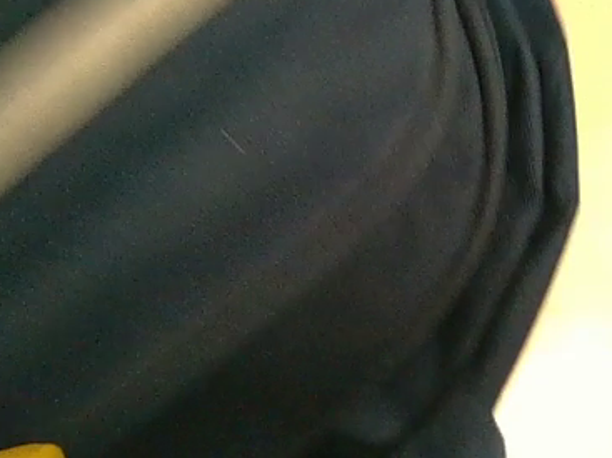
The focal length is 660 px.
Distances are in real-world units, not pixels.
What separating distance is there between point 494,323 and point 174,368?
10.7cm

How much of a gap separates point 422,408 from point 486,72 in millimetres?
121

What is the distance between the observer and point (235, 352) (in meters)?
0.202

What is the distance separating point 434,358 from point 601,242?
7.8 cm

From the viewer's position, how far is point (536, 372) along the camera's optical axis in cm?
22.3

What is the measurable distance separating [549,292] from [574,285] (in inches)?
0.41

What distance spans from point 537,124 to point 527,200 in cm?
2.8

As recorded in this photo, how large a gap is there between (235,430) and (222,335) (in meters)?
0.030

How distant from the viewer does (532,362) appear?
0.732 ft

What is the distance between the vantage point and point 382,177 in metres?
0.214

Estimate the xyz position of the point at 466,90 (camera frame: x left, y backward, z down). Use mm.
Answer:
(-56, -225, -48)

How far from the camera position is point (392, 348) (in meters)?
0.216

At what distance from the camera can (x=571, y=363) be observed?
224mm

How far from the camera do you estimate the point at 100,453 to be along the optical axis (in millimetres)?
193

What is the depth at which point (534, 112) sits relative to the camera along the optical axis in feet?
0.760

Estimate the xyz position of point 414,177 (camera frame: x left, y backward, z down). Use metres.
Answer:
(-0.036, -0.218, -0.017)

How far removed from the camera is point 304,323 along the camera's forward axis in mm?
208

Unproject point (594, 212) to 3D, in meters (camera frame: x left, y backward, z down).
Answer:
(-0.108, -0.234, -0.006)
